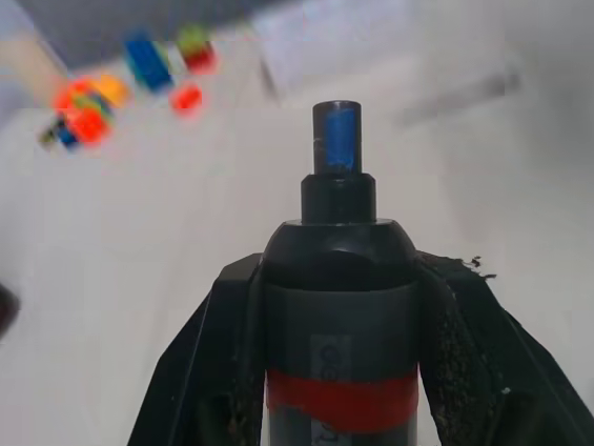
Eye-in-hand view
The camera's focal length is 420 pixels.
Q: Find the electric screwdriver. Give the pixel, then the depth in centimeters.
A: (340, 322), 7.7 centimeters
